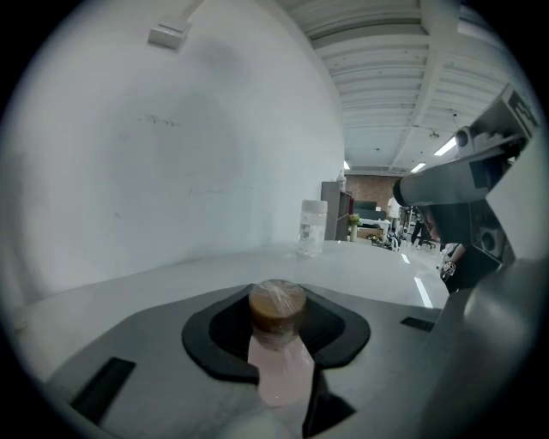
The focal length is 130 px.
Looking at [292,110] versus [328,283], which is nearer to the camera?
[328,283]

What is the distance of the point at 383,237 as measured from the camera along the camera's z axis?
8.959ft

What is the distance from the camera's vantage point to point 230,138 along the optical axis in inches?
12.49

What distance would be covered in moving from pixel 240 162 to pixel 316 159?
0.626 metres

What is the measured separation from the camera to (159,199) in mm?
211

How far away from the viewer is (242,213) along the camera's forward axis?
1.283 feet

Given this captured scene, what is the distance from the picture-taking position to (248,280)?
0.723 ft

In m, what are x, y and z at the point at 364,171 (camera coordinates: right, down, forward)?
(3.957, -2.093, 4.767)

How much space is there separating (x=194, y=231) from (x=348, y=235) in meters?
1.867

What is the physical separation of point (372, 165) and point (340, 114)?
451.8 centimetres

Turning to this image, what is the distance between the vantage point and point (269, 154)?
45.1 cm

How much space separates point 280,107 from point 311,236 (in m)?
0.548

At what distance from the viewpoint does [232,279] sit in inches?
8.79

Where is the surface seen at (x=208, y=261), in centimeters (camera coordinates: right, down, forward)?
(-16.0, 10.4, 28.9)

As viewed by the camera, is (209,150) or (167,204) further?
(209,150)

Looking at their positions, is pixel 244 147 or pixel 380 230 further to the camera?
pixel 380 230

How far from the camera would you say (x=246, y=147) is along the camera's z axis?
1.202 ft
